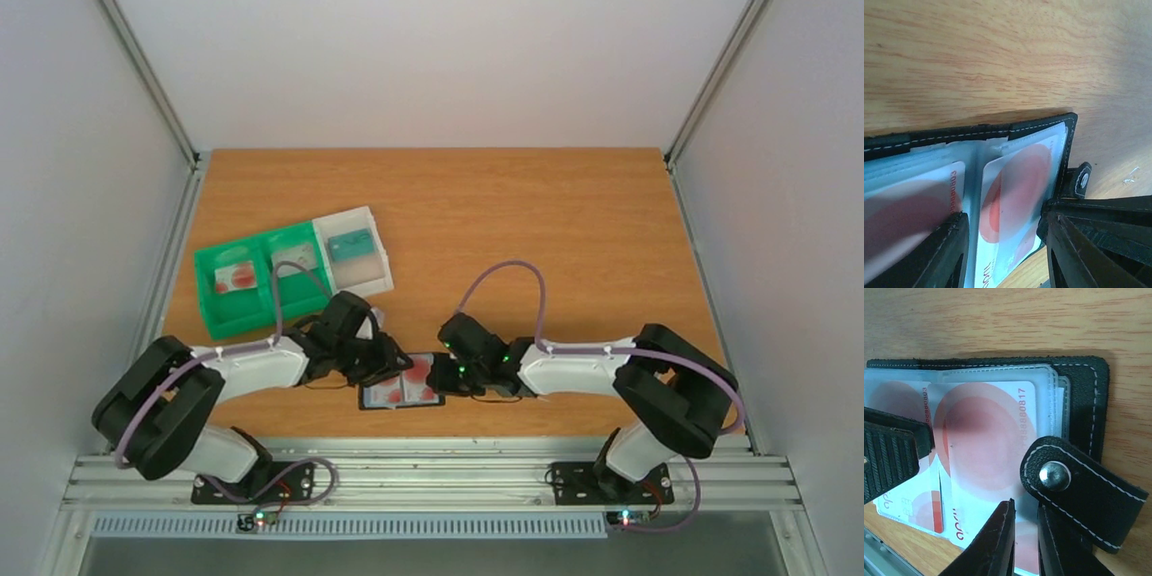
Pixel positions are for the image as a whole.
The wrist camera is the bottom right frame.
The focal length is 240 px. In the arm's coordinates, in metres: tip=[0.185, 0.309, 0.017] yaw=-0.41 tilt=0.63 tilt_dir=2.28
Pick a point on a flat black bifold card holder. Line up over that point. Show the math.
Flat black bifold card holder: pixel (1080, 378)
Where the gripper would land: (1028, 512)
Offset right in the image ≈ 0.018 m
Offset up in the image ≈ 0.054 m
Image right, in the arm's axes = (cos(yaw), sin(yaw)) = (cos(-0.41), sin(-0.41)) = (0.917, -0.399)
Image up, in the arm's axes = (-sin(yaw), cos(yaw)) = (0.399, 0.917)
Move = offset right × image right + offset up × image up = 0.018 × (0.917, -0.399) + 0.054 × (0.399, 0.917) = (0.038, 0.042) m
New position = tip + move = (0.185, 0.309) + (0.038, 0.042) = (0.223, 0.351) m
Length of the move = √(0.038² + 0.042²) = 0.057 m
Lined up before moving (within 0.02 m)? 0.057 ≥ 0.02, so no
